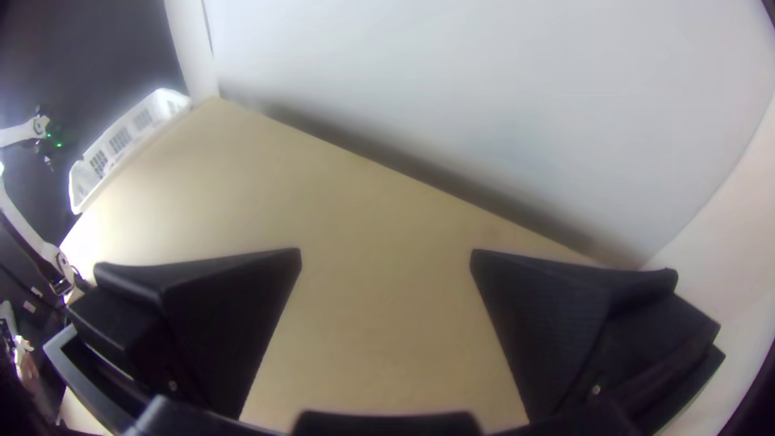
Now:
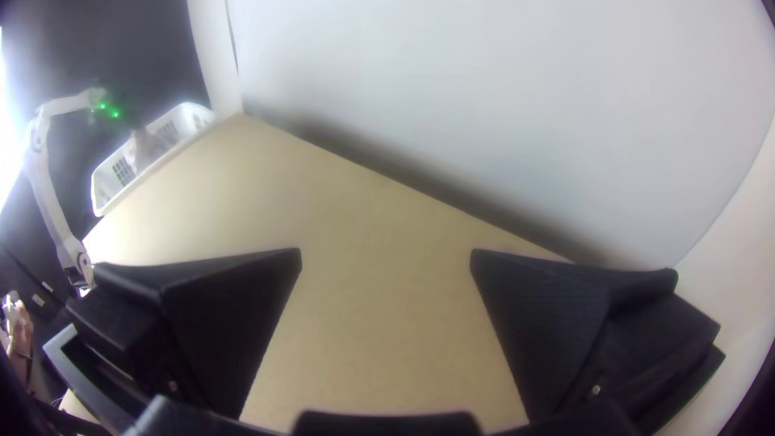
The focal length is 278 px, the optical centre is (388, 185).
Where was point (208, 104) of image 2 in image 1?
[184, 89]
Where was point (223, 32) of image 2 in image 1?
[198, 16]
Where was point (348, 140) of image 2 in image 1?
[327, 121]
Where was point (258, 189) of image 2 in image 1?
[235, 176]
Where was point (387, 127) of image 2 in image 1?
[367, 107]
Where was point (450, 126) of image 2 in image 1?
[432, 104]
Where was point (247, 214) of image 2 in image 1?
[224, 203]
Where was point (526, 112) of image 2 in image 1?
[512, 91]
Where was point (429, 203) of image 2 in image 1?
[411, 186]
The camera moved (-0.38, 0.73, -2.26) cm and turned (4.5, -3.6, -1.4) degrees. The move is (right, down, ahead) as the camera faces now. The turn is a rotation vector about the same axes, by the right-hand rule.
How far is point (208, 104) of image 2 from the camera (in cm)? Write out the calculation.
In image 1: (184, 89)
Lens distortion: too large to triangulate
Estimated depth ≈ 153.8 cm
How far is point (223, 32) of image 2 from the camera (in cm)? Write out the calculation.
In image 1: (198, 16)
Lens distortion: too large to triangulate
Estimated depth ≈ 100.6 cm
